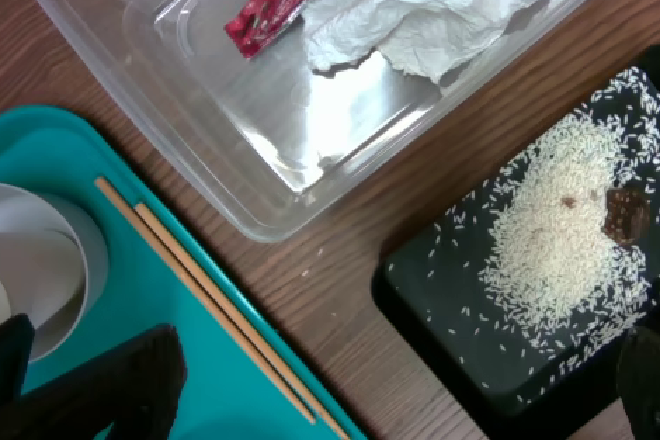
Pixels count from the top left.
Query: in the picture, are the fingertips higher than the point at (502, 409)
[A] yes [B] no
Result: A
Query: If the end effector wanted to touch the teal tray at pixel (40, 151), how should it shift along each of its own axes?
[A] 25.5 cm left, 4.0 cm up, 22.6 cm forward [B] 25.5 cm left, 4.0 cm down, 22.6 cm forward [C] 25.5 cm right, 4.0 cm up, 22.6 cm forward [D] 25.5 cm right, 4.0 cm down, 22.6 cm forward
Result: B
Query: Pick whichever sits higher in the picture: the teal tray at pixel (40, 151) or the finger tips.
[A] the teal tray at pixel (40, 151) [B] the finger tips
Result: A
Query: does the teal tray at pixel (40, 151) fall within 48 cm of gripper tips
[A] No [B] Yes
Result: B
